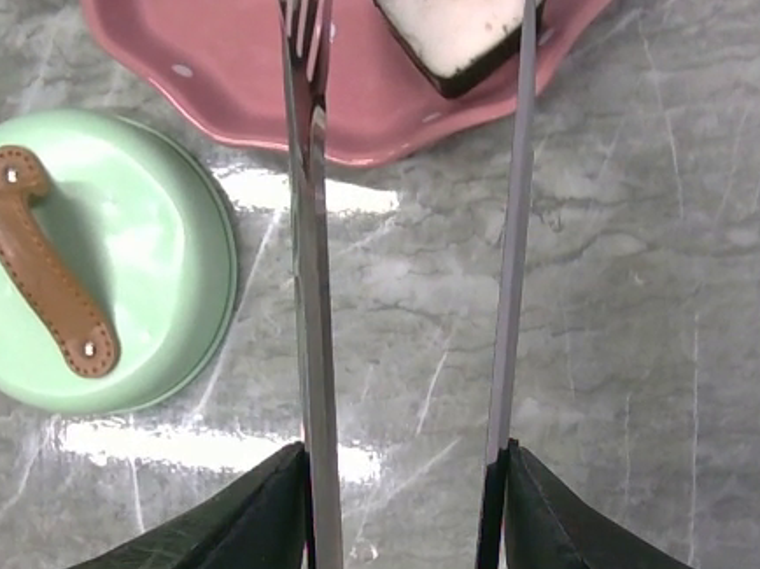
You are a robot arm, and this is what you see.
Is the green lid more or less of a hazard to an arm working on the right side of the view than to one on the left? less
Scanning this image right to left, as in Arabic, would you reach the green lid after or before the centre? after
